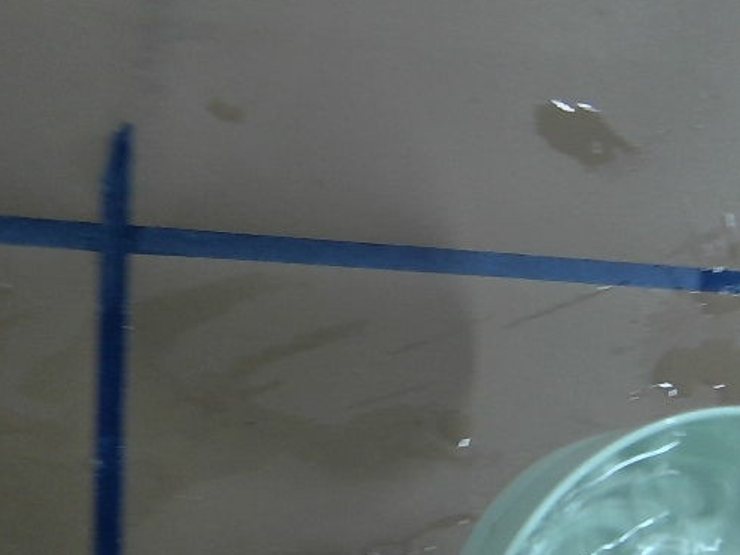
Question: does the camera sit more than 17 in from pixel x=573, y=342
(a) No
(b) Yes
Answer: (a) No

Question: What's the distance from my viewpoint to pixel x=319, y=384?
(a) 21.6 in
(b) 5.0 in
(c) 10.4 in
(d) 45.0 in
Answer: (c) 10.4 in

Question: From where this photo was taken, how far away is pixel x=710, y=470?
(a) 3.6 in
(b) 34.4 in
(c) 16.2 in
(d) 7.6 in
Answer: (d) 7.6 in

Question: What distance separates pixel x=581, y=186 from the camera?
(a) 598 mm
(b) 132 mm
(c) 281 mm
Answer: (c) 281 mm

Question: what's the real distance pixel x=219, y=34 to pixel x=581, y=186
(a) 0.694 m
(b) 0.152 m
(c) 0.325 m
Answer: (b) 0.152 m

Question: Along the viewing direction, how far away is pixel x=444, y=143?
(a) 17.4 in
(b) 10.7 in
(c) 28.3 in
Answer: (b) 10.7 in

